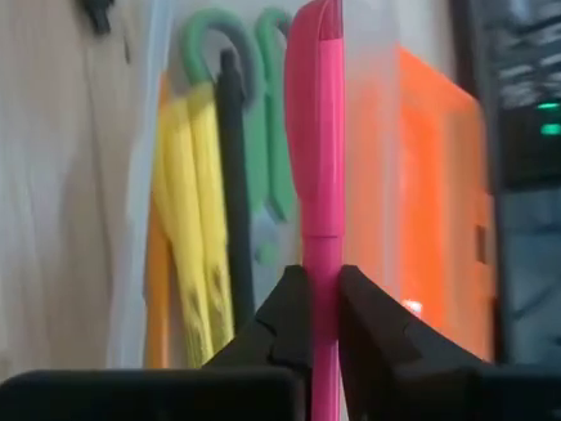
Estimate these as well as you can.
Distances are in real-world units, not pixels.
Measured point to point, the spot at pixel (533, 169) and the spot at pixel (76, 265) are 116.3 inches apart.
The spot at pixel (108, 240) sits 6.0 inches from the camera.
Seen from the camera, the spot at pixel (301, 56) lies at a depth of 3.7 inches.
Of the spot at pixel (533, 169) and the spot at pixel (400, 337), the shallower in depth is the spot at pixel (400, 337).
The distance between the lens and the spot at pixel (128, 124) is 6.3 inches.
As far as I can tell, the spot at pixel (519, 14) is 102.0 inches from the camera.
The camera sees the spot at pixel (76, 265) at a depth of 5.6 inches.
